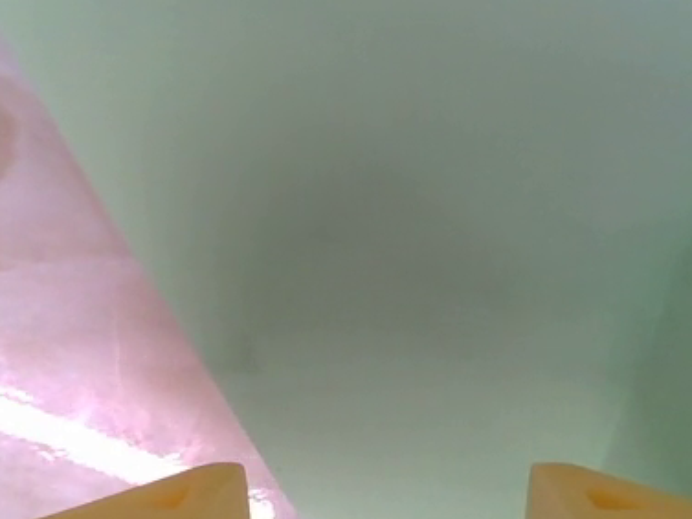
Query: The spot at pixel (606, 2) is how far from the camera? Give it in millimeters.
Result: 112 millimeters
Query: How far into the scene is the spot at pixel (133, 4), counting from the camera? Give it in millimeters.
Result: 103 millimeters
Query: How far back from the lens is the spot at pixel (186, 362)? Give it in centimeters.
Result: 11.9 centimeters
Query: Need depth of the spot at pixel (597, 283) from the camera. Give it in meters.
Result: 0.125 meters
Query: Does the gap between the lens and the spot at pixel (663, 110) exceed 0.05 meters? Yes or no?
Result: Yes
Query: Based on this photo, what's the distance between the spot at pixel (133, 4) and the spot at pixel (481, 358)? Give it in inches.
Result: 3.1 inches
